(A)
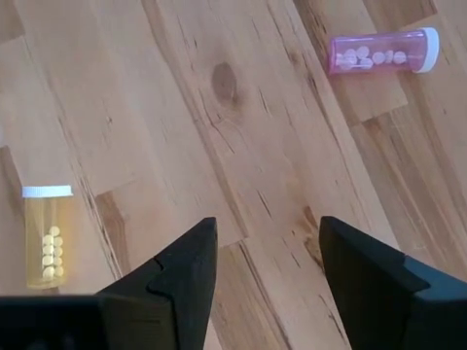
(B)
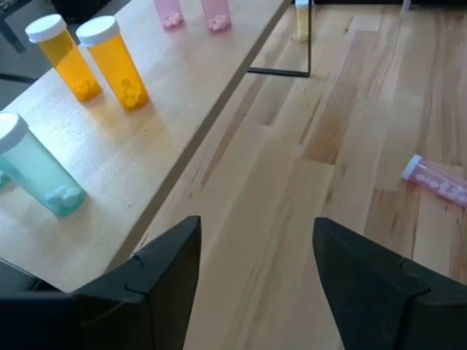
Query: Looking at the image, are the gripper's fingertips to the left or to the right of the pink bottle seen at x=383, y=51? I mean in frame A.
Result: Left
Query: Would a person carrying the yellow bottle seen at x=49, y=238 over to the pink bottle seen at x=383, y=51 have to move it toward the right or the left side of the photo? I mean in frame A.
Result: Right
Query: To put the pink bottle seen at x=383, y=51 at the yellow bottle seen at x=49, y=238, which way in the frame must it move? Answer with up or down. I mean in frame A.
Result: Down
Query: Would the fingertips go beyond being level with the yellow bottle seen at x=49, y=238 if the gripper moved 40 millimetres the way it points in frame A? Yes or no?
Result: No
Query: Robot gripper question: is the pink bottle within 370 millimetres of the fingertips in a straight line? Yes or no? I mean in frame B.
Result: Yes
